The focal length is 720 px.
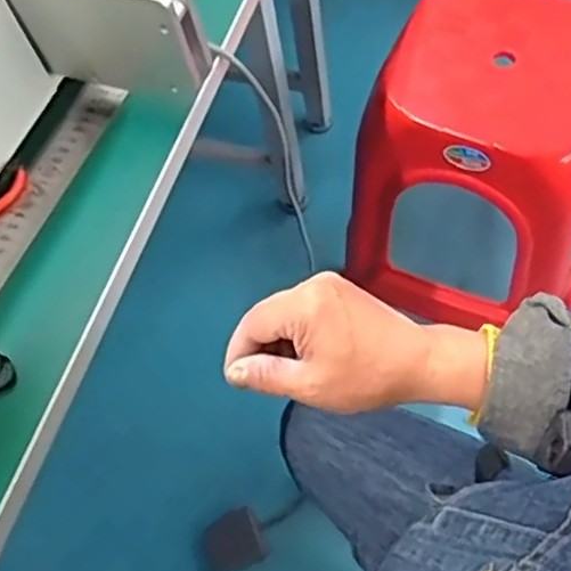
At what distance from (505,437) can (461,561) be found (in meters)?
0.102

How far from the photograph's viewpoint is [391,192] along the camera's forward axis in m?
1.032

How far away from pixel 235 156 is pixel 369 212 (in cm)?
36.1

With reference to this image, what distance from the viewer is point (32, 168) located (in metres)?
0.553

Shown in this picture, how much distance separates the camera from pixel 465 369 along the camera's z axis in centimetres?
36.8

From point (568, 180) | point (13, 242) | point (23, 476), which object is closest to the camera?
point (23, 476)

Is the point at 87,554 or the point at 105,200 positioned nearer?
the point at 105,200

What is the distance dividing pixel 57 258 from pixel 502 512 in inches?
15.18

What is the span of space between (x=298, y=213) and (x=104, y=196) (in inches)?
34.54

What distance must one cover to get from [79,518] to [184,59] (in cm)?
80.6

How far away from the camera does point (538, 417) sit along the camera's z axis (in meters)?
0.360

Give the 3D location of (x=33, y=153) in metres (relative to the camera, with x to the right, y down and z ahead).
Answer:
(-0.181, -0.096, 0.553)

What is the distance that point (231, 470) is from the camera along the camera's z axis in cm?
114.9

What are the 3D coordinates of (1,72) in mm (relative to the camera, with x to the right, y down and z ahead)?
(-190, -145, 519)

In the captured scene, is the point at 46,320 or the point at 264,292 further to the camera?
the point at 264,292

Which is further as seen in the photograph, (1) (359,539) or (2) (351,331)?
(1) (359,539)

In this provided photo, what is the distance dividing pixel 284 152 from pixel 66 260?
33.33 inches

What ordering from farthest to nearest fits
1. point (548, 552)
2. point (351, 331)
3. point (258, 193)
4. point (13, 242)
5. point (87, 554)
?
point (258, 193)
point (87, 554)
point (13, 242)
point (351, 331)
point (548, 552)

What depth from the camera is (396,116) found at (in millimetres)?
907

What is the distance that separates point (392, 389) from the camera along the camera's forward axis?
1.198 ft

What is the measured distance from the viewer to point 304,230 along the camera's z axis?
1433 millimetres

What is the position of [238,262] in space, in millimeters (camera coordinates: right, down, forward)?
(-82, -42, 1356)

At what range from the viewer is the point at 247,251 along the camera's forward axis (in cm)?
137.5
